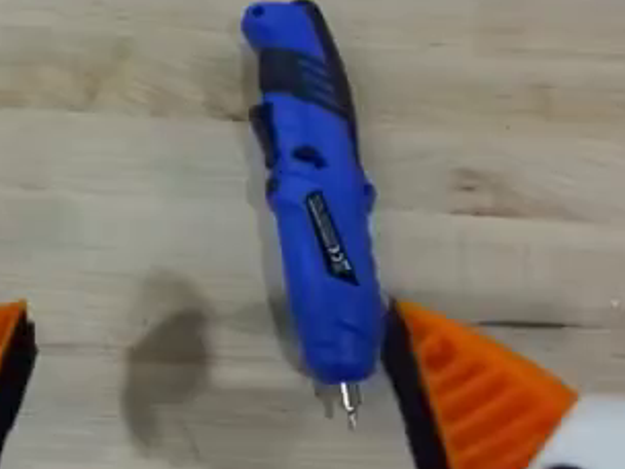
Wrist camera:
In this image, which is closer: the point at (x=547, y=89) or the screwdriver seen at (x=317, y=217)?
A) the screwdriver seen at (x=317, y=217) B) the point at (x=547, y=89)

A) the screwdriver seen at (x=317, y=217)

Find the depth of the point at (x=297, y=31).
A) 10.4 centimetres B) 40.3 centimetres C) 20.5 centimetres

B) 40.3 centimetres

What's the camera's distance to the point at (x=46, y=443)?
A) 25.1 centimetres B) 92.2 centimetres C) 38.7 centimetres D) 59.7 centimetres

C) 38.7 centimetres

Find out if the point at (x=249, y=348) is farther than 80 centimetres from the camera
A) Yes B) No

B) No

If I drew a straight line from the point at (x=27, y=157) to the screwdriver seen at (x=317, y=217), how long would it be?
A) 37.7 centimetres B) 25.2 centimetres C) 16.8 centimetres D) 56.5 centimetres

C) 16.8 centimetres

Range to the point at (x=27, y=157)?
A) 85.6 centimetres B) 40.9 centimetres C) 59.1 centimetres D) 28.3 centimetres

B) 40.9 centimetres

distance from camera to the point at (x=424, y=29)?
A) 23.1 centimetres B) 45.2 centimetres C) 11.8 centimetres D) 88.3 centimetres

B) 45.2 centimetres

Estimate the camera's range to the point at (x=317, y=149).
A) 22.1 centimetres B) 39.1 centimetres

B) 39.1 centimetres

